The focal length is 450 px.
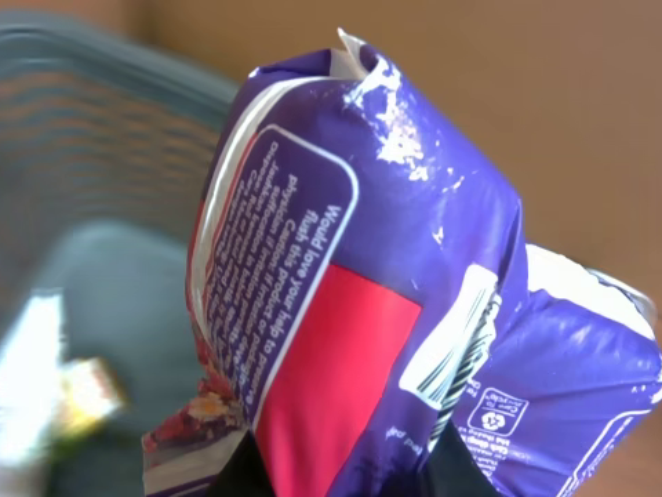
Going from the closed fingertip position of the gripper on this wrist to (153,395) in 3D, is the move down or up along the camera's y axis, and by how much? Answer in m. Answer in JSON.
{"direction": "down", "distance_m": 0.121}

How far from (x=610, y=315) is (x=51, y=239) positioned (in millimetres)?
536

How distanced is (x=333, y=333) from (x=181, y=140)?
0.368 m

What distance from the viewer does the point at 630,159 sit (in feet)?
1.787

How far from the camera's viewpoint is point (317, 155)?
6.3cm

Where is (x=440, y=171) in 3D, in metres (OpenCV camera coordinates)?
(0.016, -0.011, 0.064)

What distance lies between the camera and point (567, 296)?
0.356ft

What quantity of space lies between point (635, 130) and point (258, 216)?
59.0 cm

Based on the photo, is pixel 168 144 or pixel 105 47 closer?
pixel 105 47

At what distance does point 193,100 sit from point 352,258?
333mm

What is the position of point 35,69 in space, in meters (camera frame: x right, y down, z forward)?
(-0.224, -0.135, 0.341)

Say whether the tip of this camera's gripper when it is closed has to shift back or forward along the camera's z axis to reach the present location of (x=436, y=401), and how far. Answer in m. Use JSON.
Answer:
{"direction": "back", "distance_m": 0.031}

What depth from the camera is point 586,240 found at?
2.229 feet

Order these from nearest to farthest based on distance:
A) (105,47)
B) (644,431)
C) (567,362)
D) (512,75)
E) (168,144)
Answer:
(567,362), (105,47), (168,144), (512,75), (644,431)

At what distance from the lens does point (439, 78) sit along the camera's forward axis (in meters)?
0.557

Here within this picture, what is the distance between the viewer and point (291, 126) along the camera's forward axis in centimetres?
6.6

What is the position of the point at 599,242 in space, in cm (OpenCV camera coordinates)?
(41.0, -1.0, 67.2)

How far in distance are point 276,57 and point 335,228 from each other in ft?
2.070

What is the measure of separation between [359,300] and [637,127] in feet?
1.932

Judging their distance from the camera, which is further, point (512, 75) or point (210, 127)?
point (512, 75)

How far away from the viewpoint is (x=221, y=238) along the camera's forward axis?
75 millimetres

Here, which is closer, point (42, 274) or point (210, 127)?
point (210, 127)

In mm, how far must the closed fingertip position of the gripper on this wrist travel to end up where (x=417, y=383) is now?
37

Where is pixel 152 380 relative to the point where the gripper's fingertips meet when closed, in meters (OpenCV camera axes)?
(-0.192, 0.107, 0.385)

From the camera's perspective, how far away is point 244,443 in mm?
68

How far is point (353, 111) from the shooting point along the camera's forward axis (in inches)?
2.43

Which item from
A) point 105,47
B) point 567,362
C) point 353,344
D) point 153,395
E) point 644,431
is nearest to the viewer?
point 353,344
